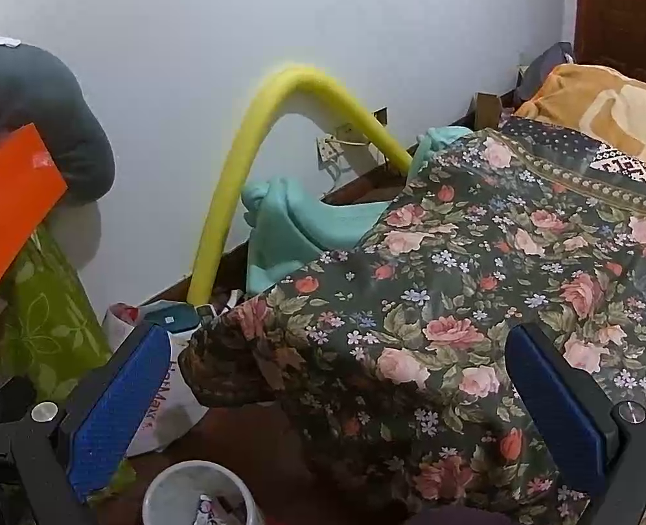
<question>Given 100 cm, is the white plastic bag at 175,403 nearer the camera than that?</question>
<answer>Yes.</answer>
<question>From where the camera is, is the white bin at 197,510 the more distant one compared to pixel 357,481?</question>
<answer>Yes.</answer>
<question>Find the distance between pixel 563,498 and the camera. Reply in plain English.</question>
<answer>Approximately 27.0 cm.</answer>
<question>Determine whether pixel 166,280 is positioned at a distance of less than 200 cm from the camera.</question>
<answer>Yes.</answer>
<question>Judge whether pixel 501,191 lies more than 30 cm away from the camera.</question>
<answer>Yes.</answer>
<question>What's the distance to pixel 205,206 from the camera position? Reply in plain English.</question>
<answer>Approximately 100.2 cm.</answer>
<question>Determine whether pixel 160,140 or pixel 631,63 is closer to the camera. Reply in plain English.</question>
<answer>It's pixel 160,140.</answer>
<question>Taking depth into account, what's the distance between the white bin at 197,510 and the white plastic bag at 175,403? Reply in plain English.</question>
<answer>About 23.5 cm, straight-line.</answer>
